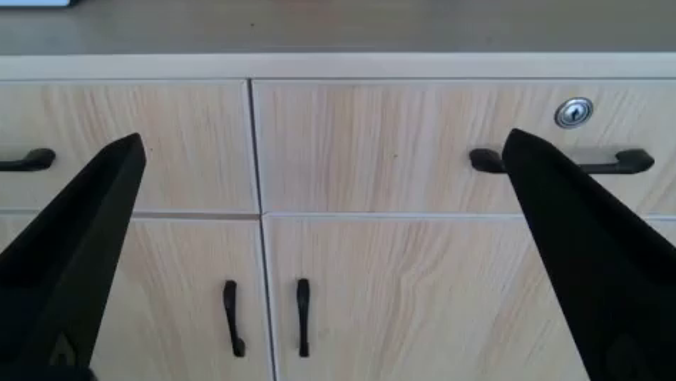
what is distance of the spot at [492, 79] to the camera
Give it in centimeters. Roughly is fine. Around 32 cm.
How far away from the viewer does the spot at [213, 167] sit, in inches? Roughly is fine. 14 in or so.
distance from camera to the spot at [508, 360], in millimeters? The camera is 625 mm from the spot at [508, 360].
